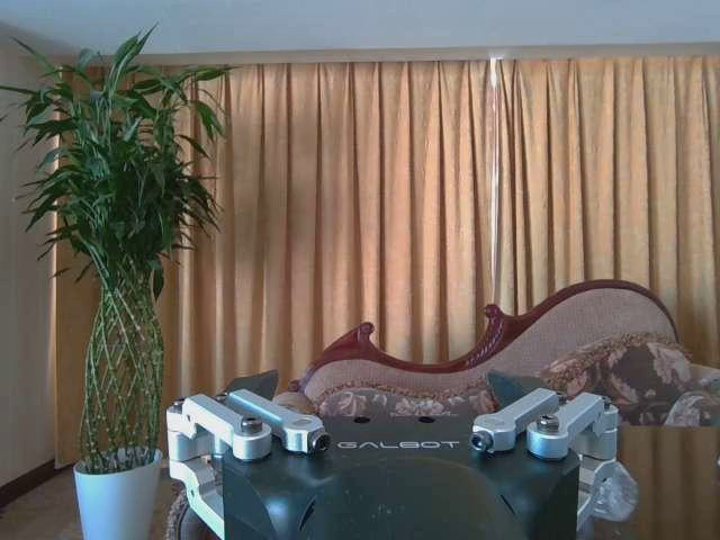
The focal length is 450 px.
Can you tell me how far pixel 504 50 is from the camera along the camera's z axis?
7.928 feet

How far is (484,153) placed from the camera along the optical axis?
251.3 centimetres

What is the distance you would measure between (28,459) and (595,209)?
11.183 ft

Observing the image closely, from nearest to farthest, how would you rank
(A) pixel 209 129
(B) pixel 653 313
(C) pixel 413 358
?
(B) pixel 653 313 < (A) pixel 209 129 < (C) pixel 413 358

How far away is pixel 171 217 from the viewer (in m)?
1.839

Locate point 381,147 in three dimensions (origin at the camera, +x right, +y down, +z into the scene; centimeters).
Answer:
(11.5, -73.7, 254.6)

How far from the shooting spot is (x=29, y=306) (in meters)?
2.357

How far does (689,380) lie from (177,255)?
2.489m

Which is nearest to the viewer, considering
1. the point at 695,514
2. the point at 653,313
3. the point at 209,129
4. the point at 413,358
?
the point at 695,514

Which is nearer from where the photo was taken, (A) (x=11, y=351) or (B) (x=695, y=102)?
(A) (x=11, y=351)

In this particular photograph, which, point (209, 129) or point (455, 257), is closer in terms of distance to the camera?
point (209, 129)

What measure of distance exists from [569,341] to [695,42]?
177.4 centimetres

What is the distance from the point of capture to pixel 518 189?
2522 mm

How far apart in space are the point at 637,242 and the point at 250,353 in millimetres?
2299

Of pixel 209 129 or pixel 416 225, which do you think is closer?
pixel 209 129

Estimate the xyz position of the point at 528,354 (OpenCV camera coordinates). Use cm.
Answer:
(71.5, 33.9, 189.9)

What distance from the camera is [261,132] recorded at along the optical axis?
8.391ft

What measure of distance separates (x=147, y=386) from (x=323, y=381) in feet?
2.462

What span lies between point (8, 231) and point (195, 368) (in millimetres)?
1167

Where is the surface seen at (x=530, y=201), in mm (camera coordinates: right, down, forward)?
(965, -425, 2530)

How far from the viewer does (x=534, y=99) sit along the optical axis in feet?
8.359

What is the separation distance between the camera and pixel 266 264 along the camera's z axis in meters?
2.550

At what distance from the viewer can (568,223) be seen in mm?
2529
